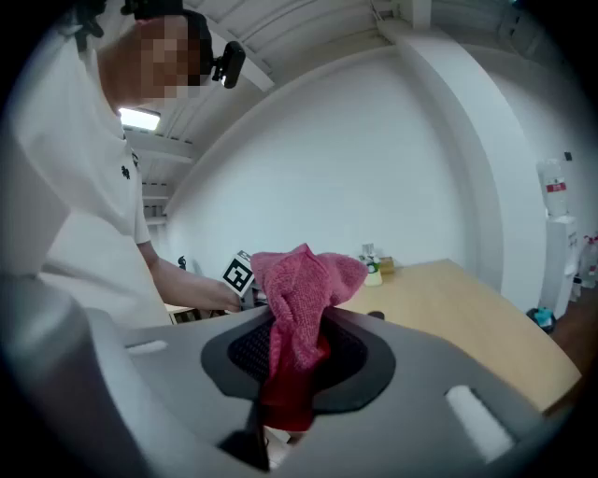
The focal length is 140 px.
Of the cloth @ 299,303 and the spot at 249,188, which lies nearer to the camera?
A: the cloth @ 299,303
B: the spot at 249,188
A

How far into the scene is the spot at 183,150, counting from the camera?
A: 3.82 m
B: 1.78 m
B

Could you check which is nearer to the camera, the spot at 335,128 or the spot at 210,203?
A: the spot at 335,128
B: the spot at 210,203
A

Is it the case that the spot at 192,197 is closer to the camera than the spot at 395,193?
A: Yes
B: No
B

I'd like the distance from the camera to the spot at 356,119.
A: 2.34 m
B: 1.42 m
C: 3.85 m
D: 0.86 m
D

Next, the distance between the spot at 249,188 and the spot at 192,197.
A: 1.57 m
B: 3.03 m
A

